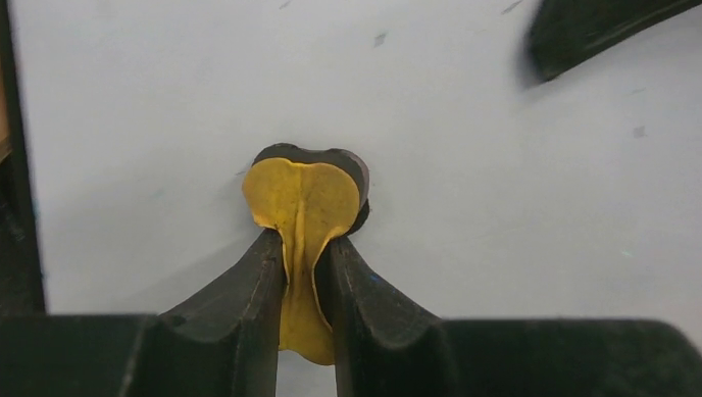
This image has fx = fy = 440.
Q1. Camera-to-surface at (104, 289) range? Report lengths in centimetres. Round it. Tell me briefly.
A1. The surface at (104, 289) sits about 15 centimeters away.

Q2. Length of the straight line joining the surface at (106, 30) and the surface at (104, 289)? Report lengths in centimetres. Round it. Tell me briefly.
A2. 9 centimeters

Q3. Tell me how far it is between the surface at (147, 341) and the surface at (529, 35). Report lengths in centimetres. Round it. Tell me briefly.
A3. Just about 13 centimeters.

Q4. How much farther into the scene does the surface at (494, 139) lie than the surface at (106, 30)? Report lengths in centimetres. Round it. Tell me briefly.
A4. Roughly 2 centimeters farther from the camera.

Q5. How far away does the surface at (288, 43) sit from the point where this was shot? Report lengths in centimetres. Round it. Tell me briefly.
A5. Somewhere near 12 centimeters.

Q6. Say which is nearer to the lens: the surface at (578, 207) or the surface at (529, 35). Tell me briefly.
A6. The surface at (529, 35) is closest.

Q7. camera to the surface at (147, 341) distance pls
Report lengths in centimetres. Round it. Tell me briefly.
A7. The camera is 3 centimeters from the surface at (147, 341).

